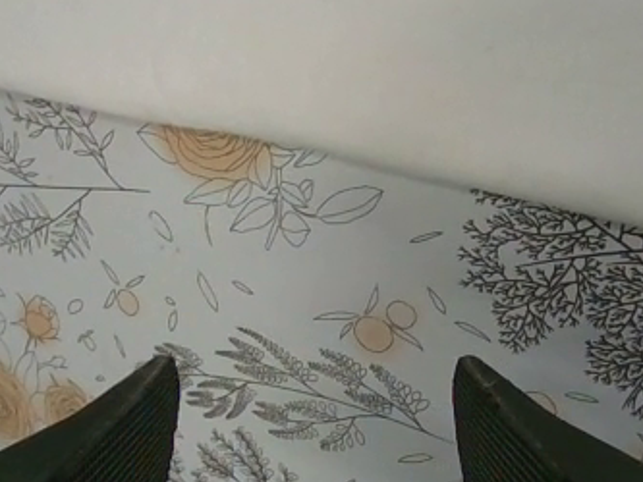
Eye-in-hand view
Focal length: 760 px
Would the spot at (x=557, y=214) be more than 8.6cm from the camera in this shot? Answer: Yes.
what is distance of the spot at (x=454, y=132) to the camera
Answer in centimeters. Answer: 17.9
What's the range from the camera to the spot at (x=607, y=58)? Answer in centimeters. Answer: 15.8
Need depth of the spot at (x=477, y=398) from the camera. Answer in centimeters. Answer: 12.3
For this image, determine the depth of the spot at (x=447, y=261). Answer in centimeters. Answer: 18.9
